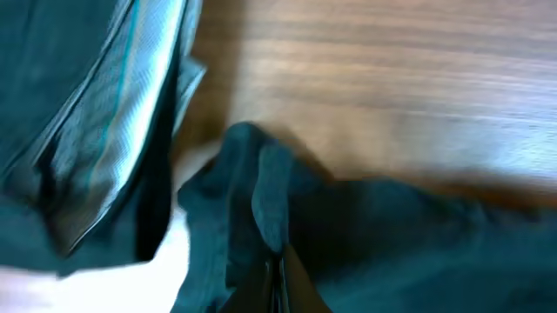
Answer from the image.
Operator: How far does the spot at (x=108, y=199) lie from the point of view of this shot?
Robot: 12.8 centimetres
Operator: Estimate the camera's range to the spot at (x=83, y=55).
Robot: 12.3 centimetres
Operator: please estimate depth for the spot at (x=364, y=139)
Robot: 21.1 centimetres
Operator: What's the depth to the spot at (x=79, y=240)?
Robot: 12.0 centimetres
